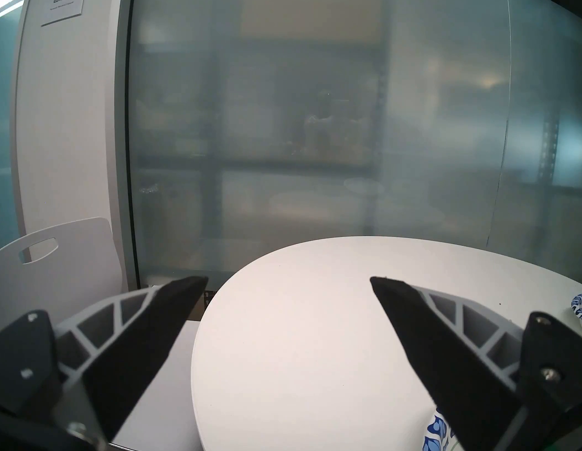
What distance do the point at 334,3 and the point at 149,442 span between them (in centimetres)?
113.2

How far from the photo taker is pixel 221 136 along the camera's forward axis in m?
0.879

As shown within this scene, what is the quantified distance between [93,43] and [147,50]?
18.5 centimetres

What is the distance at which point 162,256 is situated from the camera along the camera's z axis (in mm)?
1011

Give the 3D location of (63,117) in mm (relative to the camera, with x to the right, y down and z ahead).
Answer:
(-801, -371, 800)

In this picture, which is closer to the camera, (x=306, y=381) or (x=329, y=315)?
(x=306, y=381)

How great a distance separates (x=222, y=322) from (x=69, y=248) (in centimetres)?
54.8

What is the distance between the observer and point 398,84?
812 millimetres

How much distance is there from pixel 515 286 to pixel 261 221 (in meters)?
0.756

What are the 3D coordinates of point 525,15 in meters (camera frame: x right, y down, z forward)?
(0.862, -0.757, 0.701)

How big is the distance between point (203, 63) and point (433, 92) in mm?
766

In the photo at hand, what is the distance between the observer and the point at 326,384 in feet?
1.032

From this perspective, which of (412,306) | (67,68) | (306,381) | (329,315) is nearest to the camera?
(412,306)

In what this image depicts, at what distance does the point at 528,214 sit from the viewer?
35.97 inches

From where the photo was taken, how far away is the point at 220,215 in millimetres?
958

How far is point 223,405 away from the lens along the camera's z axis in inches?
10.92

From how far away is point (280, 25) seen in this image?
0.774 m

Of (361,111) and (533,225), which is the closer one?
(361,111)

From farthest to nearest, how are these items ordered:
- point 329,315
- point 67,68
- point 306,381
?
point 67,68 → point 329,315 → point 306,381

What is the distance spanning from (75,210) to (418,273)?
1.140 metres

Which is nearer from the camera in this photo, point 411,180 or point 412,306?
point 412,306

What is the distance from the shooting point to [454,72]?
2.592 feet

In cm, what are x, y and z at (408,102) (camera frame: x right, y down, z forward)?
(38.8, -40.2, 82.7)
